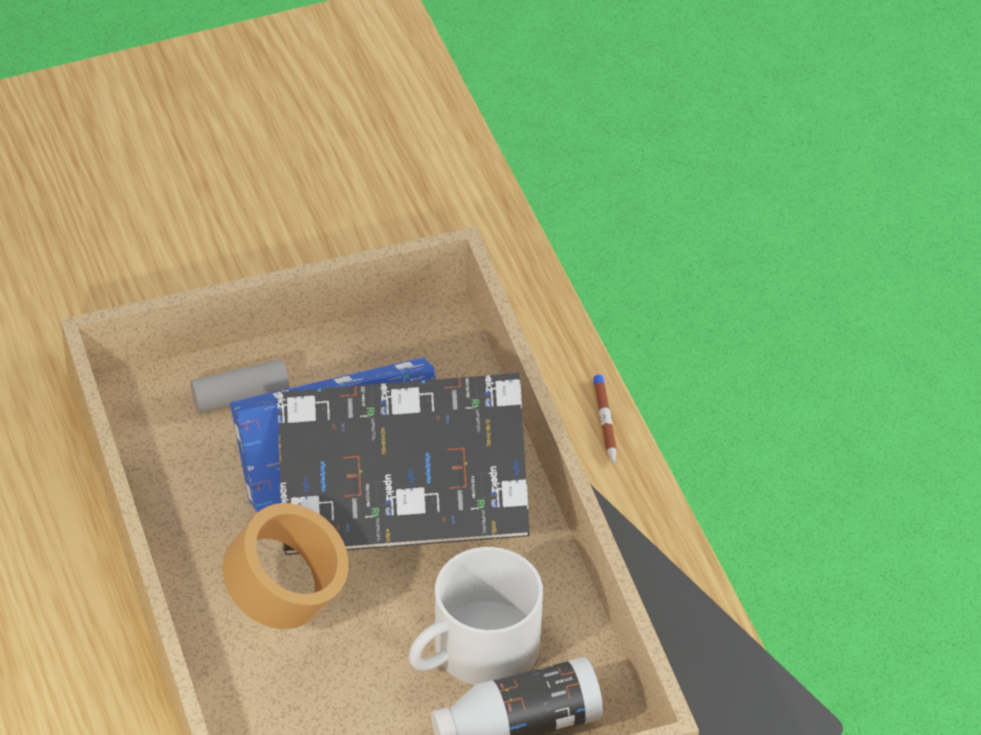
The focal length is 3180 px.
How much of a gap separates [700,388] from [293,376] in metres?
1.290

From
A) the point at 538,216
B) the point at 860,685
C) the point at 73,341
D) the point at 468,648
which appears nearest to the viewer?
the point at 468,648

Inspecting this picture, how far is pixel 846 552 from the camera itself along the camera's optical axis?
13.126ft

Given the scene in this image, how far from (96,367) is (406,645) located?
0.425m

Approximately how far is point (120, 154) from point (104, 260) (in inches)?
5.62

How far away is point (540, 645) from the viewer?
277.2 centimetres

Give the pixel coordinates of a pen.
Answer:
(605, 416)

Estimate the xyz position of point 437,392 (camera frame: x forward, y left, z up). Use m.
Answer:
(2.806, 0.047, -0.022)

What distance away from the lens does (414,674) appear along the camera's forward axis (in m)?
2.750

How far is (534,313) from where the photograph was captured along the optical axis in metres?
3.031

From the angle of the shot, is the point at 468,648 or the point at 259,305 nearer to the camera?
the point at 468,648

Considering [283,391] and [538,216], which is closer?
[283,391]

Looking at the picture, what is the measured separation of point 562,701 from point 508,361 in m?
0.391

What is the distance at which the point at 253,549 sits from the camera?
8.807ft

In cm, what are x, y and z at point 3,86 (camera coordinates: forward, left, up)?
(322.0, 49.3, 28.5)

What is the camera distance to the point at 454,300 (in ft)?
9.958

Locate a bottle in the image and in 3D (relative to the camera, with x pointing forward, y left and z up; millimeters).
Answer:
(526,703), at (2669, -30, -282)

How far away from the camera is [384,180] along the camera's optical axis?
314.2 cm

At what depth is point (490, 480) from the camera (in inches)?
109.28
